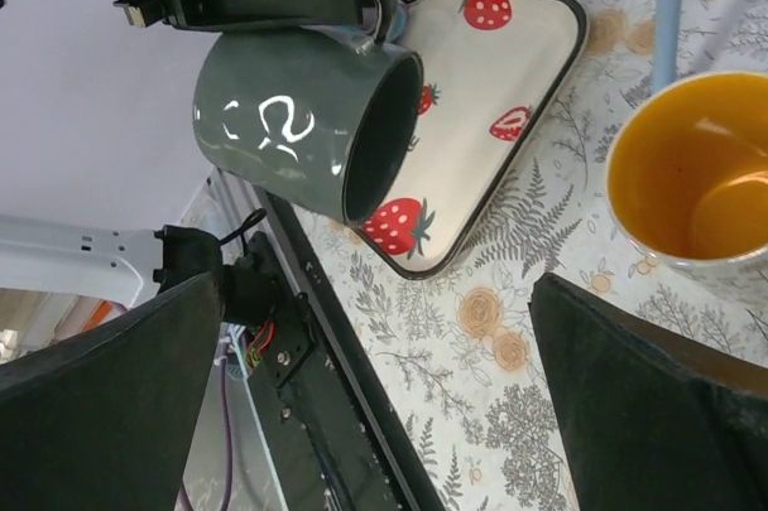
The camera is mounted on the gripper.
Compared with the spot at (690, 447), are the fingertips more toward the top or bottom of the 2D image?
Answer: The fingertips are closer to the top edge than the spot at (690, 447).
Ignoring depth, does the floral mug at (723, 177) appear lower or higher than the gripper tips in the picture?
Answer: In the picture, the floral mug at (723, 177) appears higher than the gripper tips.
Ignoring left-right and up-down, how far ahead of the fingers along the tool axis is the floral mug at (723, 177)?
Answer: 13.2 cm or so.
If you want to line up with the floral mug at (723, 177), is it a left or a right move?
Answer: Right, judging by the image.
